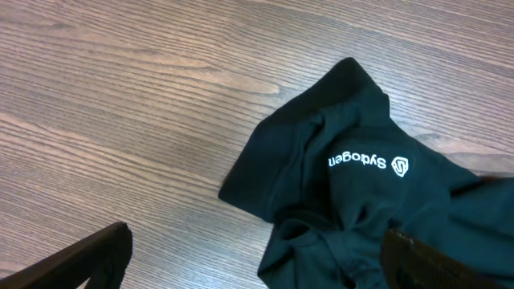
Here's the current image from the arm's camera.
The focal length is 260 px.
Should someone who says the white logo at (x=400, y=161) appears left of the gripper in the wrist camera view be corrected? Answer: yes
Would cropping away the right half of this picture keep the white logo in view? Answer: no
